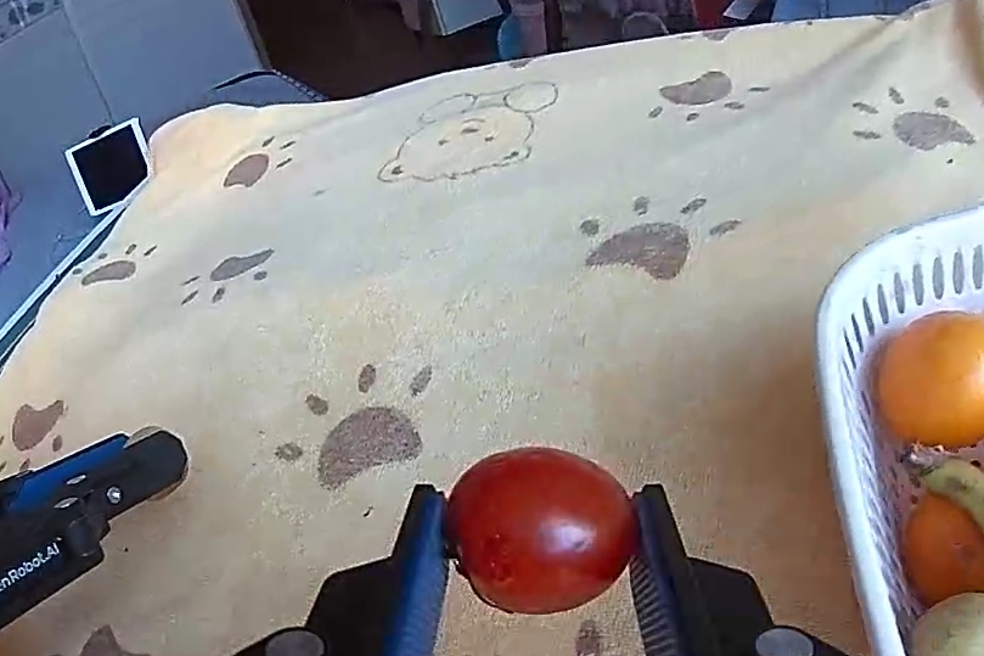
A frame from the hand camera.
To get to the orange fruit at pixel (949, 373), must the red tomato at pixel (537, 521) move right or left in the picture?
right

Is the red tomato at pixel (537, 521) at a larger or smaller distance from the camera than the orange fruit at pixel (949, 373)? Say farther or closer.
closer

Does the red tomato at pixel (537, 521) measure over 5.9 cm across?
no

From the camera's view, to reach the red tomato at pixel (537, 521), which way must the small tan round fruit at pixel (968, 637) travel horizontally?
left

is the red tomato at pixel (537, 521) down or up from the orange fruit at pixel (949, 373) in the photo? one word answer
down

